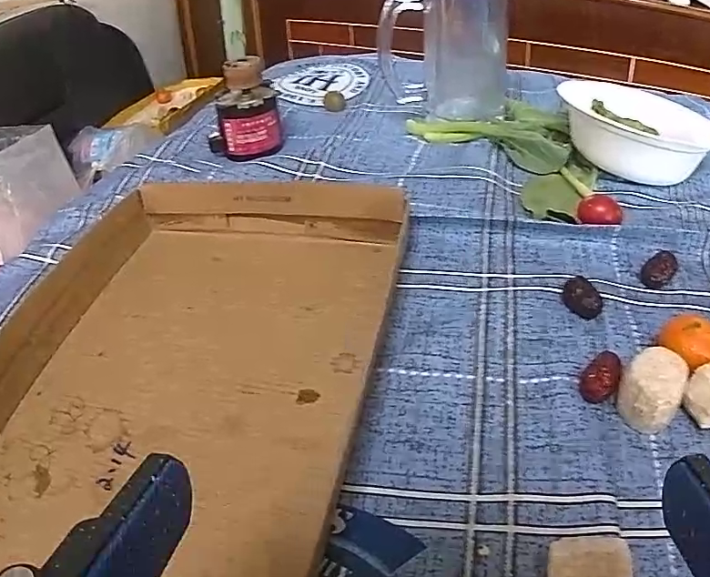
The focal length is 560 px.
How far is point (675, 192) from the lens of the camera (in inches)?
15.80

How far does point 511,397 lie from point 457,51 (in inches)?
13.16

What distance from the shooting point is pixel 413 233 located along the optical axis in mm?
373

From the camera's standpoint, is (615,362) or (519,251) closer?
(615,362)

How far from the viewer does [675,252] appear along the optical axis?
33.4 cm

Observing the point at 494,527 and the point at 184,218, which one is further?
the point at 184,218

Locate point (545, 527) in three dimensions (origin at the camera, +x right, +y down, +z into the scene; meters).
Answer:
(0.075, 0.097, 0.201)

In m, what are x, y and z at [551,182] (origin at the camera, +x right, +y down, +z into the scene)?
(0.153, -0.085, 0.416)

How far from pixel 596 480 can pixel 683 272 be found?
0.180 m

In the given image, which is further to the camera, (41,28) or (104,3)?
(104,3)

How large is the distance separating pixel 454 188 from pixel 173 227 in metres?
0.213

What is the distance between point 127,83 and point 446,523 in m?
1.353

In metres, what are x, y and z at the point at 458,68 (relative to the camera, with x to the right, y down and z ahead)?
(0.089, -0.199, 0.472)

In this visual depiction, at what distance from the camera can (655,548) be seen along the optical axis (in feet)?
0.602

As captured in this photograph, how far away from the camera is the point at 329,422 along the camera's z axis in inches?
9.97

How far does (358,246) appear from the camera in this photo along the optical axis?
36.4 cm

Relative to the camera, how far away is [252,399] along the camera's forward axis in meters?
0.267

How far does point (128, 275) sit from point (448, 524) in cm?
26.7

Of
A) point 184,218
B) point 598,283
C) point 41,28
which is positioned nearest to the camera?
point 598,283

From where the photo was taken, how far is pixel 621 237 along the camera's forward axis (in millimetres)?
341

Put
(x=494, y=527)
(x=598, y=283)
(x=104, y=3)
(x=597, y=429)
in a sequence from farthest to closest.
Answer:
(x=104, y=3), (x=598, y=283), (x=597, y=429), (x=494, y=527)

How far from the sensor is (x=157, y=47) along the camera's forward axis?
1470 mm

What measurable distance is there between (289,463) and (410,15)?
1.005 m
